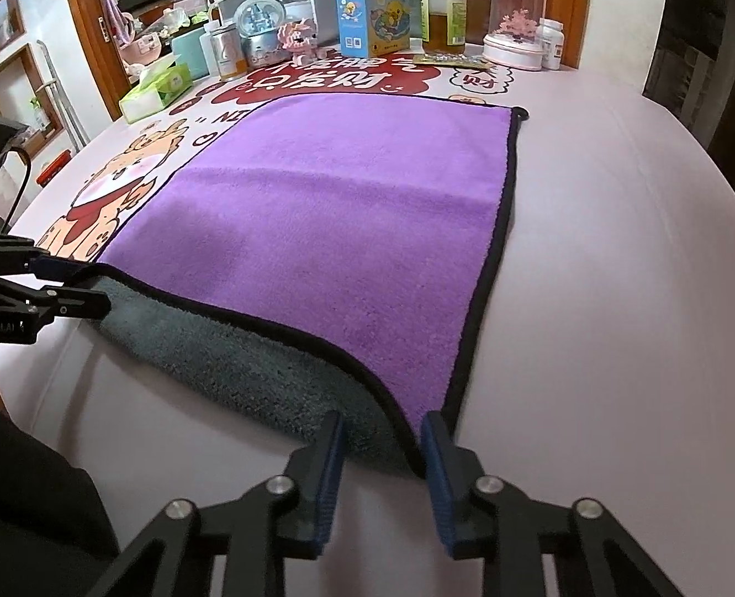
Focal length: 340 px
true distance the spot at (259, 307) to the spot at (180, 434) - 7.7 cm
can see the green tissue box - Yes
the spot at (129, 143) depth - 39.7 cm
